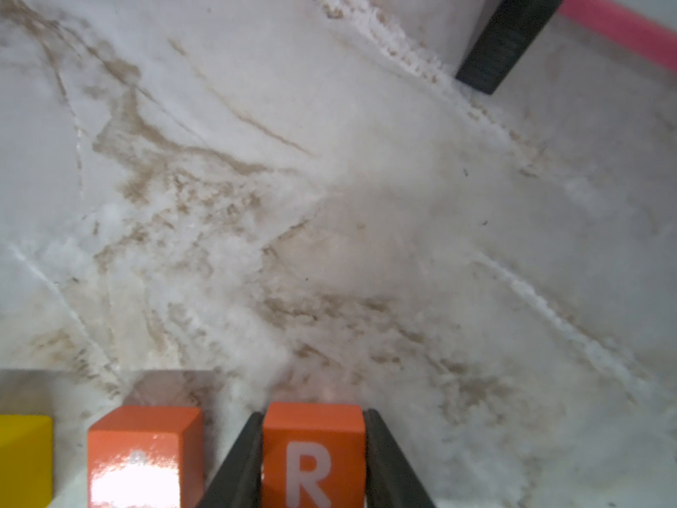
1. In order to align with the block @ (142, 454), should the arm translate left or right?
Left
